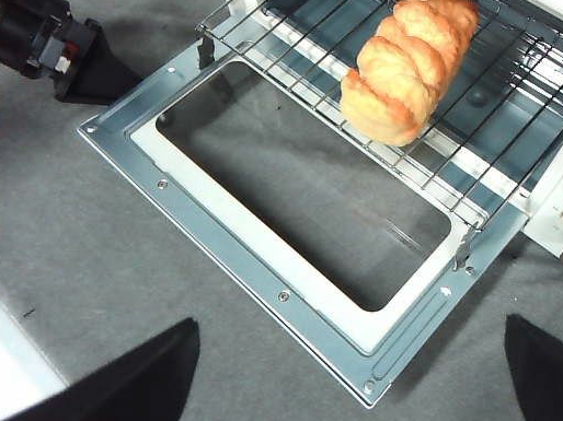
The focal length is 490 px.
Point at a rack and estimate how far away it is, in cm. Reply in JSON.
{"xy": [300, 23], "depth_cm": 42.8}
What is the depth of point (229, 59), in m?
0.427
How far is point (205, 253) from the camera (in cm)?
34.3
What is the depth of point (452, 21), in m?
0.294
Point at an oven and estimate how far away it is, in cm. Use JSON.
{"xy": [358, 237], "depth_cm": 37.8}
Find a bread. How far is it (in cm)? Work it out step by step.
Location: (410, 61)
Endpoints: (371, 37), (447, 87)
Span in pixels = √((447 - 371)² + (87 - 37)²) = 91 px
True span ≈ 5.5 cm
Distance = focal length · true span / span in pixels = 490 · 5.5 / 91 = 29.6 cm
